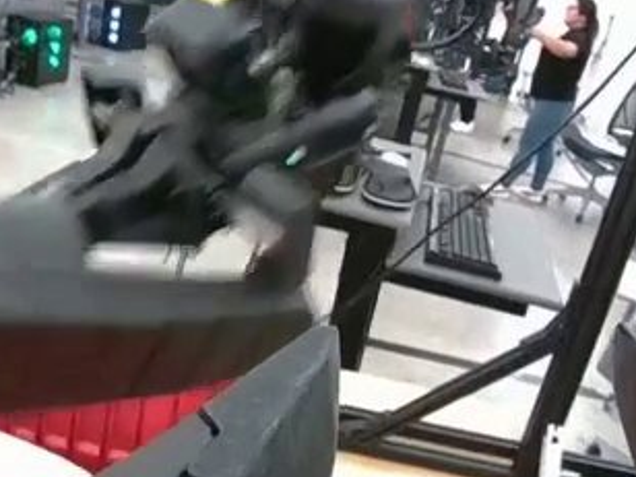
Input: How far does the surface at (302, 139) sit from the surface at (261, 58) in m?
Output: 0.05 m.
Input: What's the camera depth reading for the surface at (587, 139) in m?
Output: 5.27 m.
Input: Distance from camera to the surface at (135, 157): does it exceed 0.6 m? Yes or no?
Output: No.
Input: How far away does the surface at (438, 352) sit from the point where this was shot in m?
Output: 2.95 m.
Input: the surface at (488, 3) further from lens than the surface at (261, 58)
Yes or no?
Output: Yes.
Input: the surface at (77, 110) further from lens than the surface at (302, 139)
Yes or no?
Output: Yes.
